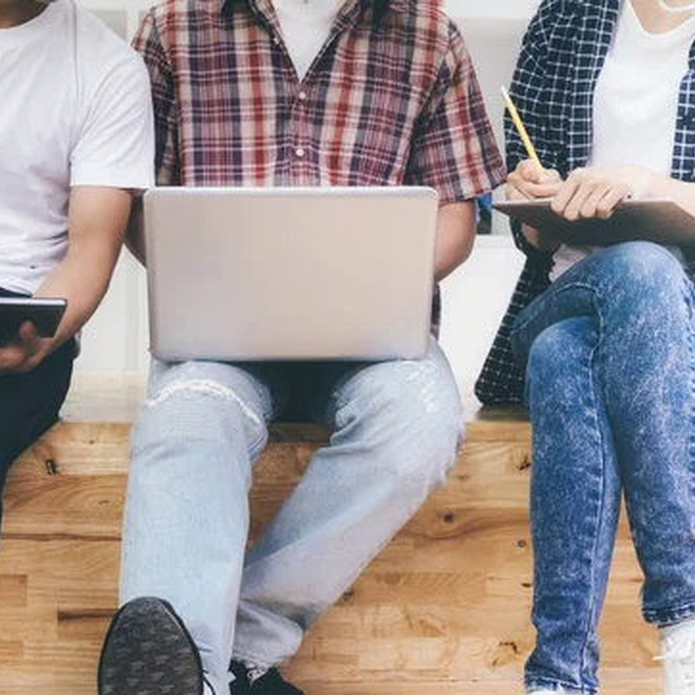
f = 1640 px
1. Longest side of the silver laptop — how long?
My estimate is 0.33 m.
